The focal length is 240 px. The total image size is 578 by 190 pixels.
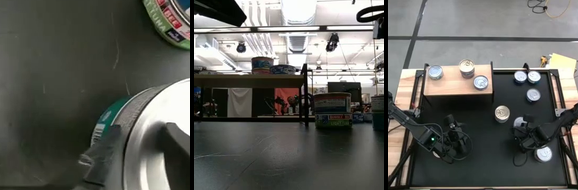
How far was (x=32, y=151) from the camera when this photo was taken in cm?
14.9

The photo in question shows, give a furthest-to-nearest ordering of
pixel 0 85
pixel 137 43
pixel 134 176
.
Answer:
1. pixel 137 43
2. pixel 0 85
3. pixel 134 176

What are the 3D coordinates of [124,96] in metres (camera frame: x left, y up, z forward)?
(-0.021, -0.001, 0.167)

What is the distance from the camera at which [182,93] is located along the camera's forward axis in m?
0.11

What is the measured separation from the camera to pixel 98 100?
0.16 m

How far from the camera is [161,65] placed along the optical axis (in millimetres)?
176

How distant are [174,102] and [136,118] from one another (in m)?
0.02

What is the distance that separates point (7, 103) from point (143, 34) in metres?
0.10

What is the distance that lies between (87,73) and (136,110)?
59 mm

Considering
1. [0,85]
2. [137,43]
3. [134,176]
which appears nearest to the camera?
[134,176]

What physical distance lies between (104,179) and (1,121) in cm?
10.2

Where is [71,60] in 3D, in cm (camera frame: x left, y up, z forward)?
(1.4, 2.2, 16.0)

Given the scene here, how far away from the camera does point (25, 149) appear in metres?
0.15

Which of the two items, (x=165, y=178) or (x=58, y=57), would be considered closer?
(x=165, y=178)

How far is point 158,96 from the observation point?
0.11 meters

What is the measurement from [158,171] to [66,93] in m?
0.08

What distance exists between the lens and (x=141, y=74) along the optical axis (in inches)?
6.75

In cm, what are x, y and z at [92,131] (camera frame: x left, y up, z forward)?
(0.1, -2.4, 15.9)

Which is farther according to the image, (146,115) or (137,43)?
(137,43)

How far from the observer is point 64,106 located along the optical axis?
156 mm

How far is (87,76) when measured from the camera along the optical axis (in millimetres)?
162

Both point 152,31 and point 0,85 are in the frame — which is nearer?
point 0,85

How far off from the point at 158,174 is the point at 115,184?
3.7 cm
